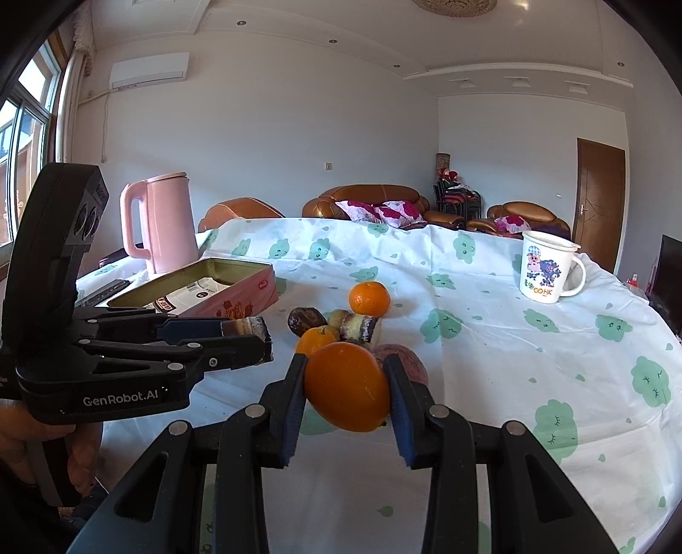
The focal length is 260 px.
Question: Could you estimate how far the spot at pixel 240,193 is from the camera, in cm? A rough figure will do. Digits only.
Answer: 238

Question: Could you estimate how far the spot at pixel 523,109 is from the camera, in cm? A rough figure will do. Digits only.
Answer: 267

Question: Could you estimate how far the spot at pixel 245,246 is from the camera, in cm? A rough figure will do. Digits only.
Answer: 56

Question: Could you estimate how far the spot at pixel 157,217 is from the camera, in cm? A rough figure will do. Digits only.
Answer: 44

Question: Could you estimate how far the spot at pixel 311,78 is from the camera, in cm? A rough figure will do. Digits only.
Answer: 234

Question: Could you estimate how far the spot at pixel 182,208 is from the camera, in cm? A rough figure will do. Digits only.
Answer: 48

